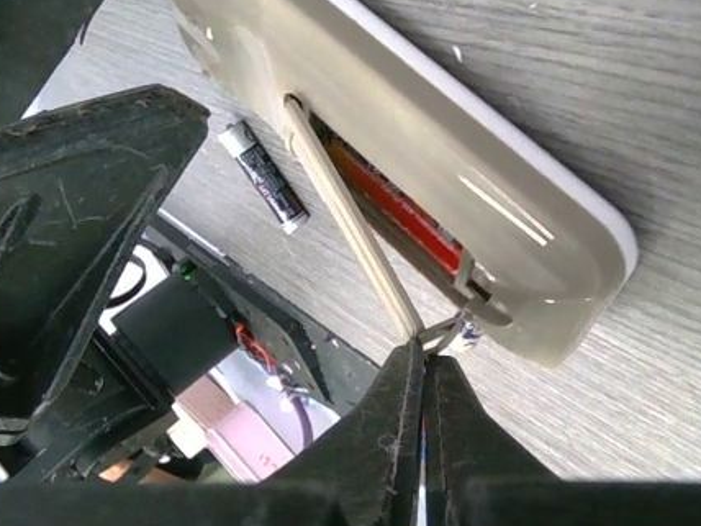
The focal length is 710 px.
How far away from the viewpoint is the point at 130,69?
1.062 ft

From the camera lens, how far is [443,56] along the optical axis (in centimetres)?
14.1

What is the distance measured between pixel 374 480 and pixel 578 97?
75 millimetres

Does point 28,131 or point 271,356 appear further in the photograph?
point 271,356

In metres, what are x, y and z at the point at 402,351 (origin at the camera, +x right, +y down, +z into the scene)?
(0.010, 0.017, 0.136)

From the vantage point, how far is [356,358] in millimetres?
335

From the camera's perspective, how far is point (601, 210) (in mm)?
119

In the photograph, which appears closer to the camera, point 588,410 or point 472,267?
point 472,267

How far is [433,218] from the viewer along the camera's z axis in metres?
0.145

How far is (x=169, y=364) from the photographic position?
1.421 ft

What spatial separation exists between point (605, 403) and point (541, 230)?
0.260 feet

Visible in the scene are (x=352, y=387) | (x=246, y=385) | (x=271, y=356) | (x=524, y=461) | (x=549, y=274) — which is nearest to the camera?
(x=524, y=461)

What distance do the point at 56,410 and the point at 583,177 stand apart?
0.339m

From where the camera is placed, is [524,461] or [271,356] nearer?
[524,461]

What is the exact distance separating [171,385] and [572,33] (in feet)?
1.221

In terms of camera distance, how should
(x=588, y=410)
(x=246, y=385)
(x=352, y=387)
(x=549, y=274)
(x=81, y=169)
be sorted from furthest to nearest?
(x=246, y=385), (x=352, y=387), (x=588, y=410), (x=81, y=169), (x=549, y=274)

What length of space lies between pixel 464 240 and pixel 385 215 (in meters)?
0.026

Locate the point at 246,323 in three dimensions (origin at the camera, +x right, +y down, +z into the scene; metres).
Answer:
(-0.062, 0.037, 0.443)

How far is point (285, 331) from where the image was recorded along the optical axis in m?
0.378

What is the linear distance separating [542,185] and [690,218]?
0.083ft

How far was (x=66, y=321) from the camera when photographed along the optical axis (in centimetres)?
16.8

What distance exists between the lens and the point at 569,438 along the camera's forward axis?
207mm

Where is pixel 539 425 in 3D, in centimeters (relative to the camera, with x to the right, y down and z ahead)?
(6.1, 5.2, 21.9)
